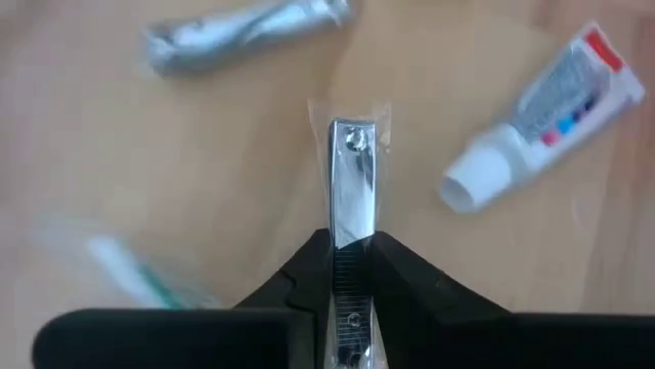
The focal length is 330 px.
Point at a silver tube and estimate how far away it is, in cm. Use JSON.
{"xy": [191, 45], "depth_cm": 12.1}
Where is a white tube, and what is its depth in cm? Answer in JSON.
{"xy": [587, 87], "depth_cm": 11.9}
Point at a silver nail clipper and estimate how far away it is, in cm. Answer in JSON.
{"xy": [351, 157], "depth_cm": 10.5}
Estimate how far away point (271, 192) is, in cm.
11.9
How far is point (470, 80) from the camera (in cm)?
13.4
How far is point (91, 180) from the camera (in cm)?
11.8
